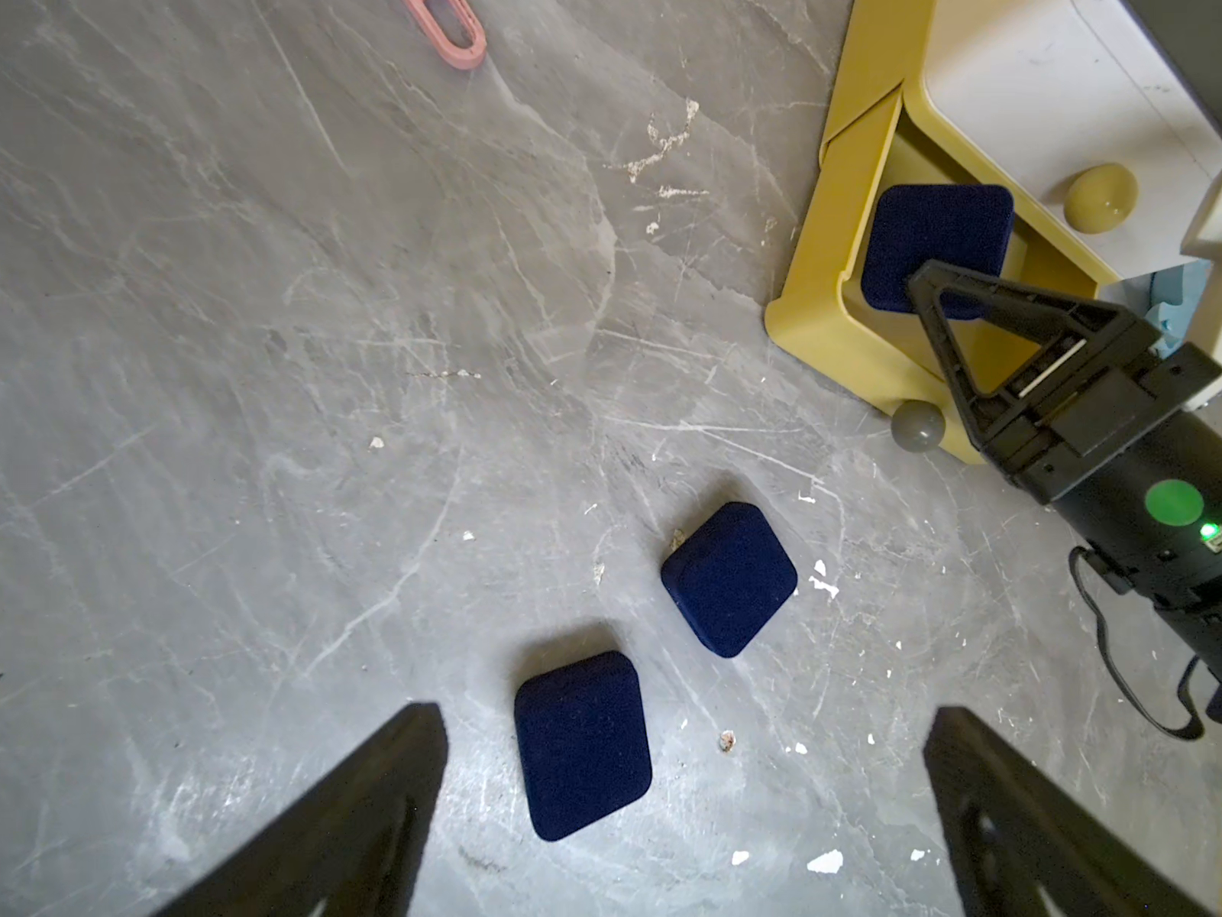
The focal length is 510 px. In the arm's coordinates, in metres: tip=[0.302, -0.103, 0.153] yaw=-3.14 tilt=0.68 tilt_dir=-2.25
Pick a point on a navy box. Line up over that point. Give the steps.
Navy box: pixel (937, 237)
Going straight down, the gripper lands at: (525, 578)
Offset right in the picture ≈ 0.184 m
Offset up in the picture ≈ 0.153 m
Picture right, in the arm's axes = (cos(yaw), sin(yaw)) = (cos(-3.14), sin(-3.14)) = (-1.000, -0.002)
Picture up, in the arm's axes = (-sin(yaw), cos(yaw)) = (0.002, -1.000)
Move = offset right × picture right + offset up × picture up = 0.184 × (-1.000, -0.002) + 0.153 × (0.002, -1.000) = (-0.184, -0.153) m
Target = tip + move = (0.302, -0.103) + (-0.184, -0.153) = (0.118, -0.256) m
Length of the move = √((-0.184)² + (-0.153)²) = 0.239 m
Lined up before moving (within 0.02 m)? 0.239 ≥ 0.02, so no
